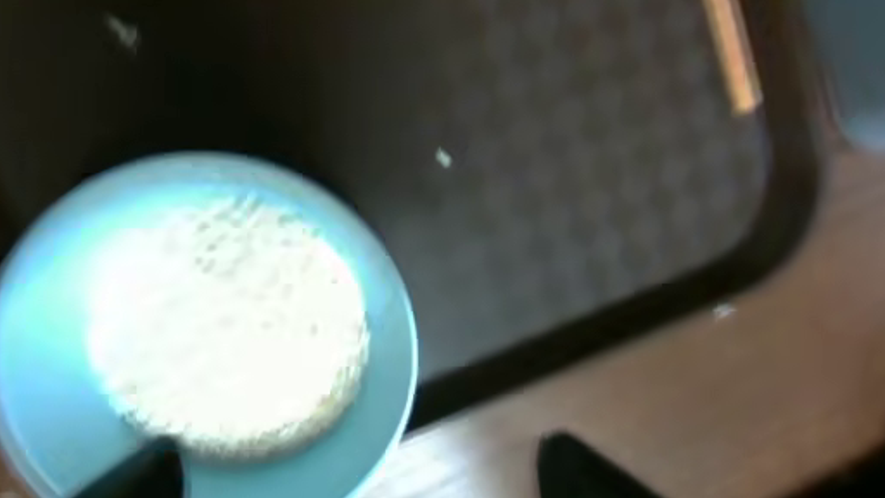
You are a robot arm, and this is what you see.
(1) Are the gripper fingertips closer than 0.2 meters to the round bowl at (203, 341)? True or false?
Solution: True.
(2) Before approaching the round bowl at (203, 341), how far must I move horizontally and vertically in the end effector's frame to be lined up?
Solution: 0.053 meters to the left; 0.034 meters down.
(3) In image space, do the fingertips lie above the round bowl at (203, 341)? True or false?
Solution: False.
